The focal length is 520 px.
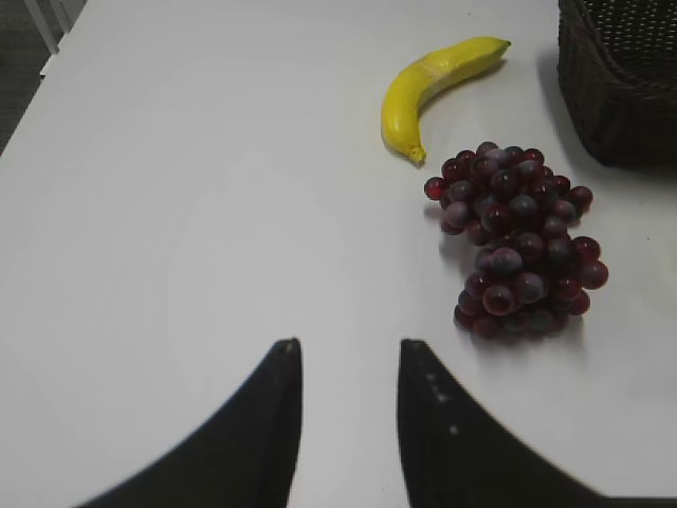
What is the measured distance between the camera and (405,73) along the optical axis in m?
0.47

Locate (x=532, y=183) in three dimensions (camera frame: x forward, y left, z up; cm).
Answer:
(34.1, -12.7, 3.5)

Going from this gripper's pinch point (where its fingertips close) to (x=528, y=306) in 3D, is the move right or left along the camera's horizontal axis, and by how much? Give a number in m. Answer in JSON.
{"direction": "right", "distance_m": 0.114}

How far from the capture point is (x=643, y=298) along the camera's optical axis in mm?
351

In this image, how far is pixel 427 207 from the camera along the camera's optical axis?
41.3cm

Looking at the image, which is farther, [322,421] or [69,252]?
[69,252]

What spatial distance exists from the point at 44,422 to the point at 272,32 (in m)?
0.44

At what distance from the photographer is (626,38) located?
506mm

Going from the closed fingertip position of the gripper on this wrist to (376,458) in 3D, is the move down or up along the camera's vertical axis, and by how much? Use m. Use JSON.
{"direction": "down", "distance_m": 0.093}

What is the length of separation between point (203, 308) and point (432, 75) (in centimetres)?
28.6

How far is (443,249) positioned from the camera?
387mm

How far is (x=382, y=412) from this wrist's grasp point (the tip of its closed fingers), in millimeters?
211

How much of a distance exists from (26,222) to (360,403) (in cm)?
31.2

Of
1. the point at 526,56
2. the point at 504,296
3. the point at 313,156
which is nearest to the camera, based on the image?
the point at 504,296

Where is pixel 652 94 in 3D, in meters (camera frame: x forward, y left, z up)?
(0.357, -0.213, 0.096)

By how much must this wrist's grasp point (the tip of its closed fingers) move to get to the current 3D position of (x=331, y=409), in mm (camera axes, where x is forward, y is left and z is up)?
(201, 7, -71)

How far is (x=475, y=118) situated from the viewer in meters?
0.48

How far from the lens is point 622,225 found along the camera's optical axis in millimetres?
390

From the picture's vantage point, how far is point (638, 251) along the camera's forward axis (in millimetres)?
375

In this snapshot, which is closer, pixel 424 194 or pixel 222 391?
pixel 222 391

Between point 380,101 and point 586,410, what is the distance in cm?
31.8

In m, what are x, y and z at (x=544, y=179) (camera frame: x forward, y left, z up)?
(0.346, -0.136, 0.038)

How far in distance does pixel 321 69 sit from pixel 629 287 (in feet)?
1.13

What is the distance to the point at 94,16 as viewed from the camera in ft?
2.03

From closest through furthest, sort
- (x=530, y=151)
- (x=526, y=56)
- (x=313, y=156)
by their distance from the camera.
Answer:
(x=530, y=151) < (x=313, y=156) < (x=526, y=56)

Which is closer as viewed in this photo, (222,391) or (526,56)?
(222,391)

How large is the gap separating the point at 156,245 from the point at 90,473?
0.17 meters
